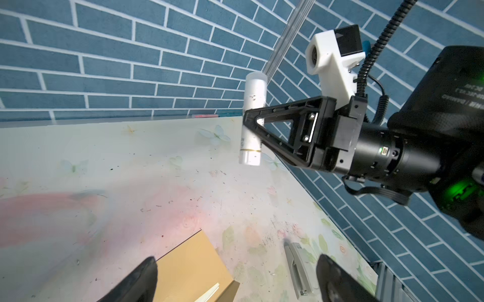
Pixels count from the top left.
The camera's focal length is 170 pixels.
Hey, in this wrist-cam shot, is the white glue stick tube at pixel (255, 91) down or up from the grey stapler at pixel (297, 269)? up
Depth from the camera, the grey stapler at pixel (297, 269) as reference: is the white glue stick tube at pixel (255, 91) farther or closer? closer
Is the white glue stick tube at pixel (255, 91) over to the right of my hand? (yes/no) Yes
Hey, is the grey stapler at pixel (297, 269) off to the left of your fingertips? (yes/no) No
